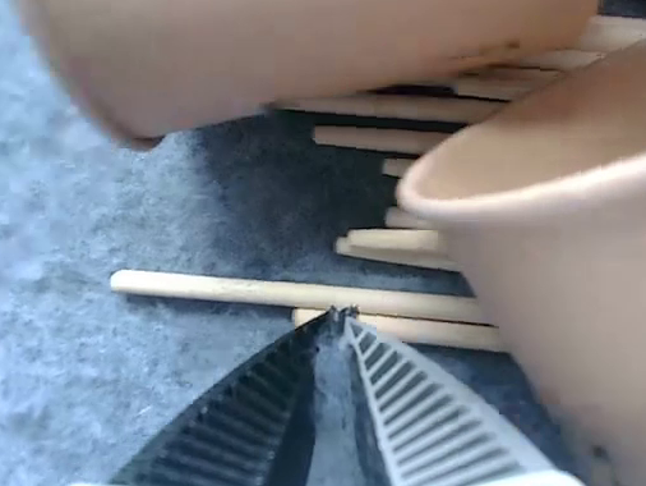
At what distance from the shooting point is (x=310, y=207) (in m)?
0.137

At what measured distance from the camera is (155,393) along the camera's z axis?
0.137 meters

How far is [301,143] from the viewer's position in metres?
0.139

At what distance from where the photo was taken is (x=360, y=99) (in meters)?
0.134

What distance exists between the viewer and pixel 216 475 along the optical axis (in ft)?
0.279

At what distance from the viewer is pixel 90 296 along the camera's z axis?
0.142 meters

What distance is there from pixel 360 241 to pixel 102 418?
0.239ft

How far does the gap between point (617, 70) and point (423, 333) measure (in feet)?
0.220

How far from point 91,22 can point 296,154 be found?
2.61 inches

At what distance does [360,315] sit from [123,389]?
0.059 m

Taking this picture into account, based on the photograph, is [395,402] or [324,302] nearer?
[395,402]

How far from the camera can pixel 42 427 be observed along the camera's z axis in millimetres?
140

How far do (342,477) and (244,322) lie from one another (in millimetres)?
41

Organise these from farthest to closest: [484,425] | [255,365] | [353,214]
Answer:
[353,214] > [255,365] > [484,425]

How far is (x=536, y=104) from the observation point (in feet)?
0.378

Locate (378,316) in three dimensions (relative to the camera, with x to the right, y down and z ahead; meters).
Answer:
(0.013, 0.017, 0.129)

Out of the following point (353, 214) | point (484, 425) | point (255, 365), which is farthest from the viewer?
point (353, 214)

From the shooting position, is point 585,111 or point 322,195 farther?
point 322,195

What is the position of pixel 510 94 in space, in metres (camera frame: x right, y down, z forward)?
(0.042, -0.033, 0.128)

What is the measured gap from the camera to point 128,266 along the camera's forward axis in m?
0.141

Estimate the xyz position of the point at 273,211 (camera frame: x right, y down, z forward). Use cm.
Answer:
(-1.2, -0.7, 13.8)

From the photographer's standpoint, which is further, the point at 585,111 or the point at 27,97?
the point at 27,97

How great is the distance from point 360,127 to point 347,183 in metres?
0.013
